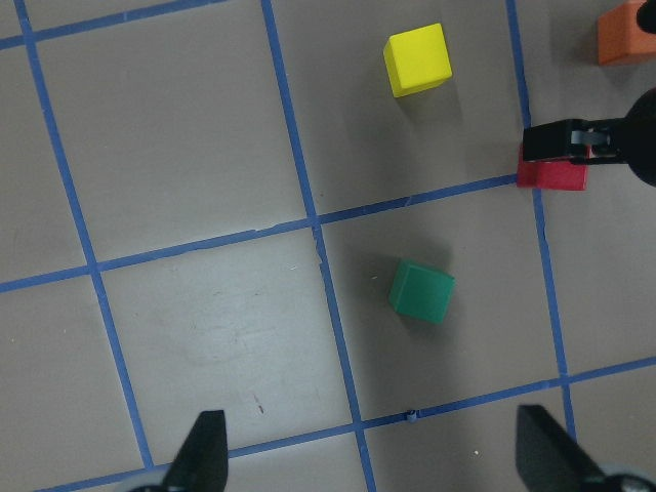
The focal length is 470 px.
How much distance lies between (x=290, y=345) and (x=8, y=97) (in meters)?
0.389

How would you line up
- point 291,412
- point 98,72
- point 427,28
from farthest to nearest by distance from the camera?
point 291,412, point 98,72, point 427,28

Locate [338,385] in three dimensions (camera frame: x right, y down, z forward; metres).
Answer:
(0.007, 0.159, 0.536)

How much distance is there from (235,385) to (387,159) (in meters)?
0.301

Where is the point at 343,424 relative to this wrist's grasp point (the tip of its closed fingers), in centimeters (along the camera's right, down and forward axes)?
(0.1, 14.7, 38.1)

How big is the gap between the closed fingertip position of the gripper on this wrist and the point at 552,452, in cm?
6.0

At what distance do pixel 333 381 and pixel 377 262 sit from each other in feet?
0.473

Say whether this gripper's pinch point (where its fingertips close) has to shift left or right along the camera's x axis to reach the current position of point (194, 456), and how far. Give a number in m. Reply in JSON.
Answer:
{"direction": "left", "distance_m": 0.046}

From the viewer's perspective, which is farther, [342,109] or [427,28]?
[342,109]

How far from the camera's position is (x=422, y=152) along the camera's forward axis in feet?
1.651

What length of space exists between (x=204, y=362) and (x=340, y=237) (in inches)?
8.09

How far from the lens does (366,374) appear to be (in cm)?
53.5

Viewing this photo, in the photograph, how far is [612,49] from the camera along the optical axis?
1.547ft

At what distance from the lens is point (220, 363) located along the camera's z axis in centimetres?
52.7

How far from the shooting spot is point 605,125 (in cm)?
36.4

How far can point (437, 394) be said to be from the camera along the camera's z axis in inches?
21.29

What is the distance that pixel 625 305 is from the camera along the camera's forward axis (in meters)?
0.535

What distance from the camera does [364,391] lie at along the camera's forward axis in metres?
0.537

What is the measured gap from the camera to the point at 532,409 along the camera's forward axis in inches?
5.45

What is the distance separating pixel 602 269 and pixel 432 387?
0.232 metres

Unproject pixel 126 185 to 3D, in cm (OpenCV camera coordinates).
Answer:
(-21.6, -6.3, 49.7)

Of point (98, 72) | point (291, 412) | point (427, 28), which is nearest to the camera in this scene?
point (427, 28)

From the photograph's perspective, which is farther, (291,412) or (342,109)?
(291,412)

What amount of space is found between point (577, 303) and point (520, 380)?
10.8 centimetres

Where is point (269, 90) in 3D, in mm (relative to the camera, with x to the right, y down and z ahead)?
(-65, -160, 489)

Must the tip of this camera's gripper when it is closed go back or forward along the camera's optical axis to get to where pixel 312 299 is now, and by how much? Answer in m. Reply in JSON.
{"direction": "forward", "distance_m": 0.360}
